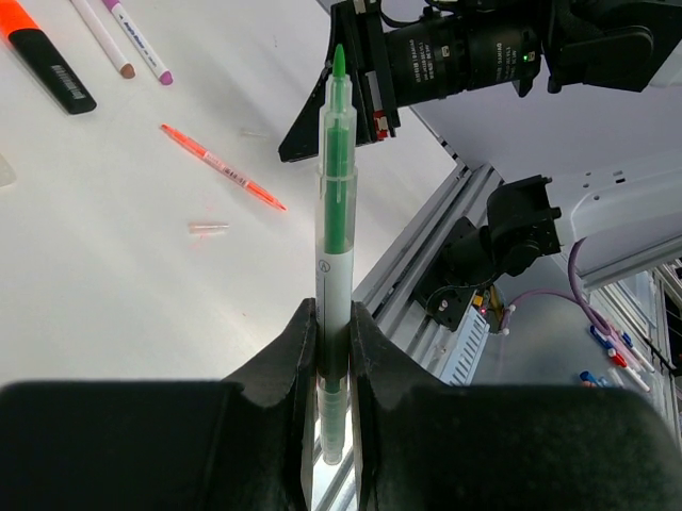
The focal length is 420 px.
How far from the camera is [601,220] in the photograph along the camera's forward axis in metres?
0.413

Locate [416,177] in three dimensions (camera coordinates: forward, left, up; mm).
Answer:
(607, -107, 120)

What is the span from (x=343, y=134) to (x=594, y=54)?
0.847 ft

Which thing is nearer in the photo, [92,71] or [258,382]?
[258,382]

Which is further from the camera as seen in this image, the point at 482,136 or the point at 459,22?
the point at 482,136

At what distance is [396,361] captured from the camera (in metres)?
0.091

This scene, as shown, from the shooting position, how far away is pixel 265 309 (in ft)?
1.192

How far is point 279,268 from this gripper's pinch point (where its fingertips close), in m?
0.250

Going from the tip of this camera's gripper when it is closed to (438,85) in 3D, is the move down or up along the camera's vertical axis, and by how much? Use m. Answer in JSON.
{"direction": "up", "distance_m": 0.149}

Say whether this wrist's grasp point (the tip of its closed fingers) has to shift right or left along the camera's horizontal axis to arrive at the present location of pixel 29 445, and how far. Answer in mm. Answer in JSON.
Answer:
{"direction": "left", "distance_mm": 22}

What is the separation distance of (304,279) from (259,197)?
94 millimetres

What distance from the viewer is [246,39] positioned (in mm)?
516

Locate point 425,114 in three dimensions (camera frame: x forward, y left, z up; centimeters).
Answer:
(76.8, -15.4, 26.9)

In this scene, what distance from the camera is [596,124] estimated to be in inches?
25.78

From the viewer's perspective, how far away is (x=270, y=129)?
469mm

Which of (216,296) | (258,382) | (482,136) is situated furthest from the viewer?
(482,136)

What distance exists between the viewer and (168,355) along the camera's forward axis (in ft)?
0.985

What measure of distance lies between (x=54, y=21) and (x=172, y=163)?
0.535ft

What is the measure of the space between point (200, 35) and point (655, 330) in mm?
1032

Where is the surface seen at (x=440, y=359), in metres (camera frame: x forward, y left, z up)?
(0.462, -0.109, -0.111)

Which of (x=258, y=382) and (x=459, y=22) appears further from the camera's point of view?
(x=459, y=22)

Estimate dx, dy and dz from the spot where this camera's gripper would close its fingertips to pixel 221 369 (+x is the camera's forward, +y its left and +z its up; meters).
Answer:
(0.169, 0.091, -0.066)

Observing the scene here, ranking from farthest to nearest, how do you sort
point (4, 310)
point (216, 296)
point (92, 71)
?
point (92, 71) > point (216, 296) > point (4, 310)

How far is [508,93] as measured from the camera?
2.265 feet

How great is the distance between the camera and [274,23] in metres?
0.569

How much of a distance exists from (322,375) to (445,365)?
367 millimetres

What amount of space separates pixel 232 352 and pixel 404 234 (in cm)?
28.4
